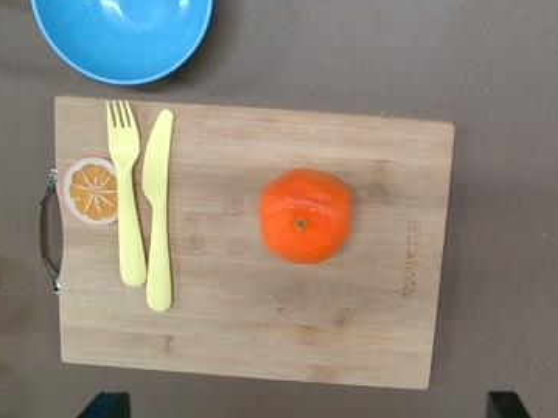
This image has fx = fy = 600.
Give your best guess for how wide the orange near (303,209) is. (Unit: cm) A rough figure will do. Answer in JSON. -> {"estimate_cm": 7}
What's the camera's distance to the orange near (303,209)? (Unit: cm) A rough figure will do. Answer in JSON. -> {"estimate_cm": 44}
